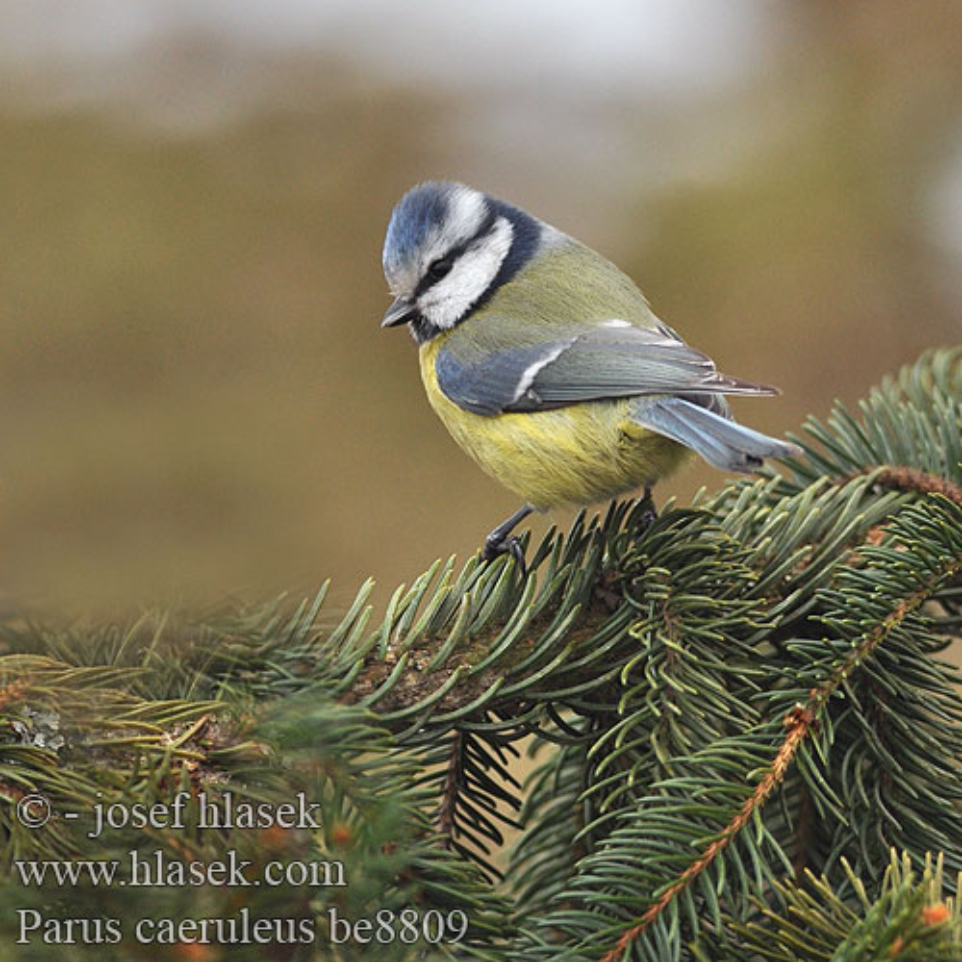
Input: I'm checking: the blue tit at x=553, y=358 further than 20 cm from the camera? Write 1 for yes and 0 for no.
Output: 1
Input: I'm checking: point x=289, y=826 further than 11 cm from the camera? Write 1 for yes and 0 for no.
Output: 1
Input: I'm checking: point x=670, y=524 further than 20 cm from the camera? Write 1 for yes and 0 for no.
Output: 1
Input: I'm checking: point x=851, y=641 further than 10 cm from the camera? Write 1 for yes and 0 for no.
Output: 1
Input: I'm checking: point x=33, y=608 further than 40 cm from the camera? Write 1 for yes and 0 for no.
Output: 0
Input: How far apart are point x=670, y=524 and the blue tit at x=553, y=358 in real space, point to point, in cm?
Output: ~7.5 cm
